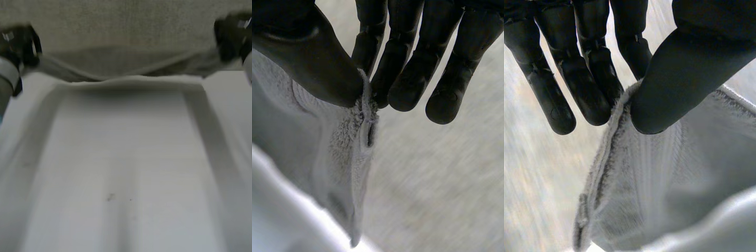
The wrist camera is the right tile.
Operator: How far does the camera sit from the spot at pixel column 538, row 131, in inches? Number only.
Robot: 20.1
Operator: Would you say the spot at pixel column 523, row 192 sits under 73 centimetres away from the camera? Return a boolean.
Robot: true
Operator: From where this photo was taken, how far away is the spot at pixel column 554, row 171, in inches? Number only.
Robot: 20.2
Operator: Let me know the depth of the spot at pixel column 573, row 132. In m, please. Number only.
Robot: 0.524
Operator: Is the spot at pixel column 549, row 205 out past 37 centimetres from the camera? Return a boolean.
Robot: true
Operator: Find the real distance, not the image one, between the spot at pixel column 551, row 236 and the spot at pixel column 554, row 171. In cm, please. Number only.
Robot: 16.6
